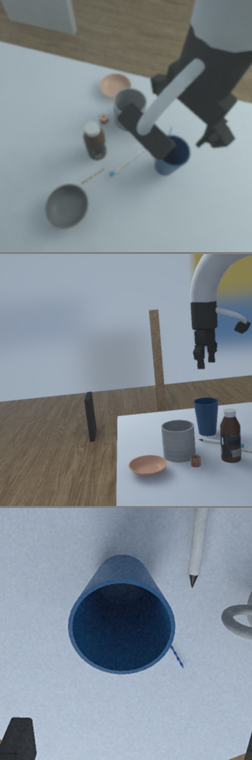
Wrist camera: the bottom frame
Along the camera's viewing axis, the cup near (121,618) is 30.6 cm out.
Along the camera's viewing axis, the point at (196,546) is 29.4 cm out.
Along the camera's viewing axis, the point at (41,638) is 34.9 cm out.
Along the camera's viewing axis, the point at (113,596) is 32.3 cm out.
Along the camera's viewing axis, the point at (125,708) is 39.5 cm out.
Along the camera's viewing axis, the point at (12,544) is 30.3 cm out.
